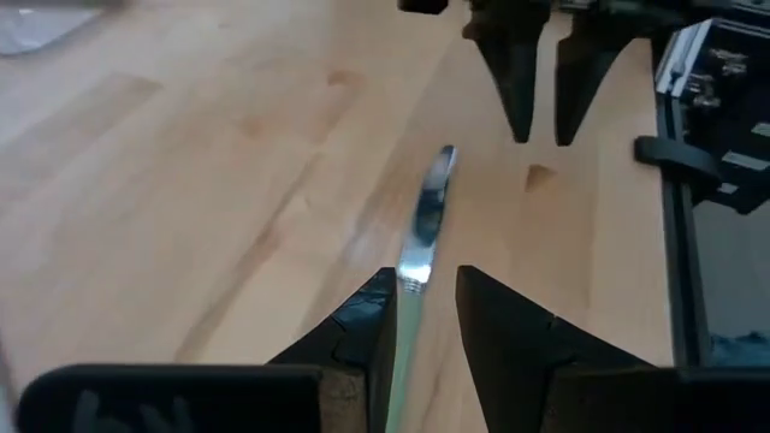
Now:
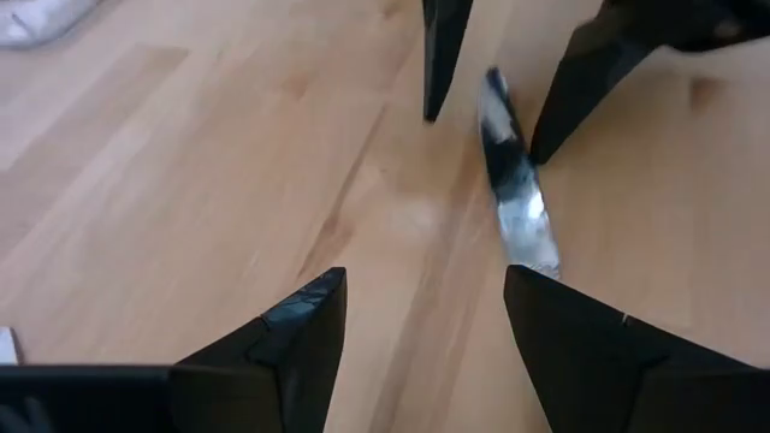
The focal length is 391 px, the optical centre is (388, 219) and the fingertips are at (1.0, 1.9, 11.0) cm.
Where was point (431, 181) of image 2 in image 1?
[344, 213]
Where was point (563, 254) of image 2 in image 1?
[427, 275]
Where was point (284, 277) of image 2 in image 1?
[220, 274]
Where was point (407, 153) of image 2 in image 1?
[330, 191]
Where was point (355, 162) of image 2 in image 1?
[287, 193]
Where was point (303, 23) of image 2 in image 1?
[262, 76]
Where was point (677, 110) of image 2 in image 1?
[518, 186]
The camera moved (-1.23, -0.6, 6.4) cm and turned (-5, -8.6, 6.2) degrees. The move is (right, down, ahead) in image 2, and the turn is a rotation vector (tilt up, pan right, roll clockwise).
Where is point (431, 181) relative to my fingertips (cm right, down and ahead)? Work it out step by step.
Match in image 1: (344, 213)
Lens distortion: small
Corrected for the turn = (344, 213) rotated by (5, 8.6, -6.2) degrees = (400, 180)
Disparity in x = 400 − 431 = -31 px
Pixels from centre = 400 − 388 = 12 px
Depth = (focal length × move right − pixels from centre × move ahead) / disparity = (391 × (-1.23) − 12 × 6.4) / (-31) = (-480.93 − 76.8) / (-31) = -557.73 / (-31) = 18.0 cm
Right of the camera = (x − centre x) × depth / focal length = (431 − 388) × 18.0 / 391 = 2.0 cm
Down from the camera = (y − centre y) × depth / focal length = (181 − 219) × 18.0 / 391 = -1.7 cm
From the fingertips = (right, down, depth) − fingertips = (2.0, -1.7, 18.0) − (1.0, 1.9, 11.0) = (1.0, -3.6, 7.0) cm
Between the fingers? no
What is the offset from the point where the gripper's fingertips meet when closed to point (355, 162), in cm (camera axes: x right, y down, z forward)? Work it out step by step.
Match in image 1: (287, 193)
Lens distortion: small, but the point shifts too little to triangulate reliably
Depth ≈ 18.4 cm
Right of the camera = (x − centre x) × depth / focal length = (355 − 388) × 18.4 / 391 = -1.6 cm
Down from the camera = (y − centre y) × depth / focal length = (162 − 219) × 18.4 / 391 = -2.7 cm
From the fingertips = (right, down, depth) − fingertips = (-1.6, -2.7, 18.4) − (1.0, 1.9, 11.0) = (-2.6, -4.6, 7.4) cm
Between the fingers? no
